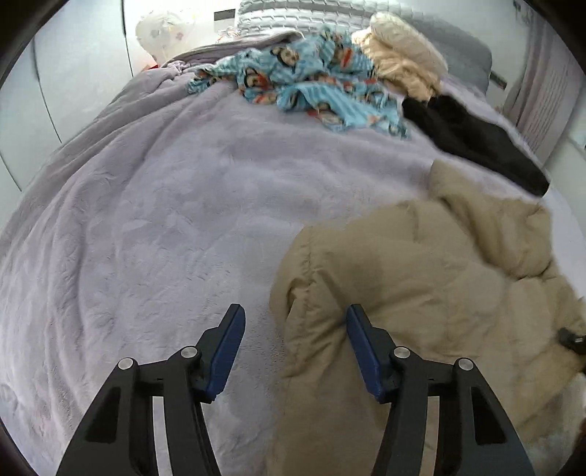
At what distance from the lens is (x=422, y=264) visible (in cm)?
12.6

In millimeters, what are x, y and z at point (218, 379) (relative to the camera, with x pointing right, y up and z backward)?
(-28, -48, -71)

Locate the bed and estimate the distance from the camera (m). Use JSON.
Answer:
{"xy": [147, 220], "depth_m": 0.193}

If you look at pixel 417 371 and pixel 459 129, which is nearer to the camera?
pixel 417 371

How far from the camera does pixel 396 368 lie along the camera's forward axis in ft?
0.221

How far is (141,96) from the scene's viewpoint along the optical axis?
0.368 meters

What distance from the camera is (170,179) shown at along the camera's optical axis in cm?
22.9

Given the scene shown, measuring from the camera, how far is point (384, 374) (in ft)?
0.217

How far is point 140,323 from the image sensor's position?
0.449 ft

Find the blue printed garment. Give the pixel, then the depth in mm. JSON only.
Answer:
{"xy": [311, 84], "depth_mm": 277}

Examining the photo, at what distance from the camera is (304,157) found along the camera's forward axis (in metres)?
0.247

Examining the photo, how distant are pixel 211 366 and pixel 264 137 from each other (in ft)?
0.884

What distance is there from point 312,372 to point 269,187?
0.578 feet

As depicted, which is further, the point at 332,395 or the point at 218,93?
the point at 218,93

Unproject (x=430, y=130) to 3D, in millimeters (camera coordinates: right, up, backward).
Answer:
(265, 234, -339)

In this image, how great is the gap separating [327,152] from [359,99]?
22.6 centimetres

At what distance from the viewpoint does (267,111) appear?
317 millimetres

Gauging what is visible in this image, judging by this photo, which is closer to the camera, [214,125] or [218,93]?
[214,125]

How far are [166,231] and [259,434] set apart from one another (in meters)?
0.184
